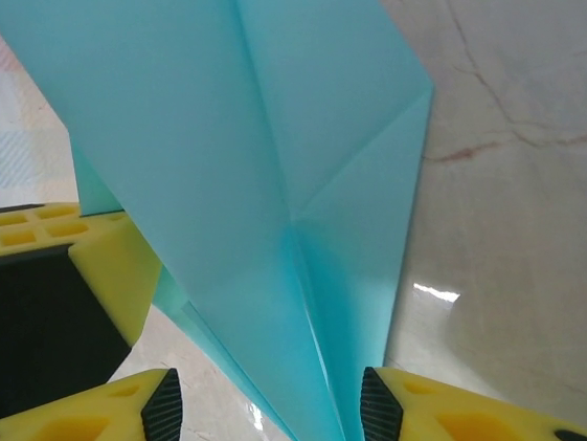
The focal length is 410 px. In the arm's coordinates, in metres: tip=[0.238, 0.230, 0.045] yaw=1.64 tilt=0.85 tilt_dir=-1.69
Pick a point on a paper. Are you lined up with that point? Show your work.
Paper: at (249, 114)
Where the gripper would land if it went straight down: (363, 332)
Gap right in the image: about -0.036 m
Gap up in the image: about 0.059 m
Image right, in the arm's axes = (cos(yaw), sin(yaw)) = (cos(1.64), sin(1.64)) = (-0.069, 0.998)
Image up, in the arm's axes = (-sin(yaw), cos(yaw)) = (-0.998, -0.069)
Move = gap right * image right + gap up * image up = -0.036 * (-0.069, 0.998) + 0.059 * (-0.998, -0.069) = (-0.056, -0.040) m
New position = tip + move = (0.238, 0.230) + (-0.056, -0.040) = (0.182, 0.190) m
Length of the move = sqrt((-0.056)^2 + (-0.040)^2) = 0.069 m
Lined up (within 0.02 m)? 0.069 >= 0.02, so no
